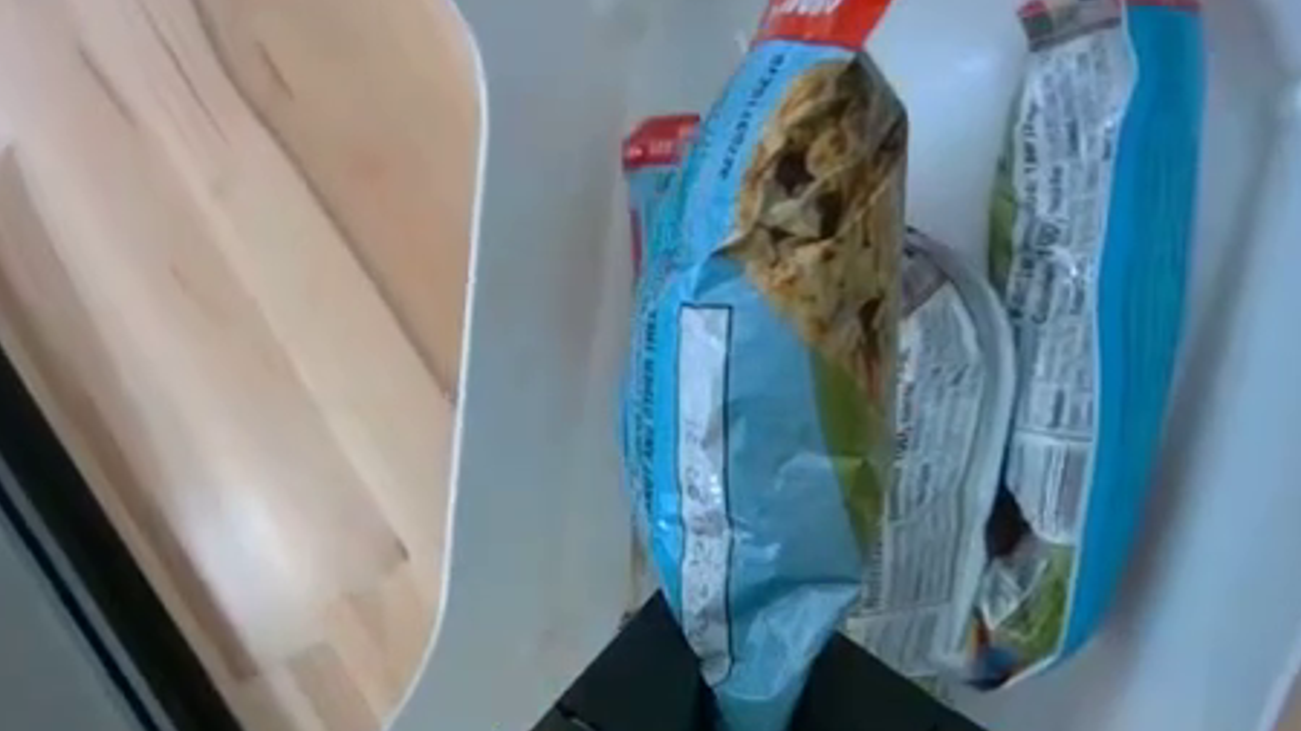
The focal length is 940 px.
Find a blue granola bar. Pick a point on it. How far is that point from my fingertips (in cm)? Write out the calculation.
Where the fingertips would meet: pixel (725, 629), depth ~ 11.0 cm
Blue granola bar: pixel (761, 371), depth ~ 7.5 cm
Ahead = object depth - fingertip depth = 7.5 - 11.0 = -3.5 cm
Right of the fingertips ~ 0.0 cm
Down from the fingertips ~ -2.7 cm
Total distance = sqrt(ahead**2 + right**2 + down**2) = sqrt((-3.5)**2 + 0.0**2 + (-2.7)**2) = 4.4 cm
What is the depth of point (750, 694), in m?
0.08
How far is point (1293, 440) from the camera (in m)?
0.18
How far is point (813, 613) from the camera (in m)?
0.08
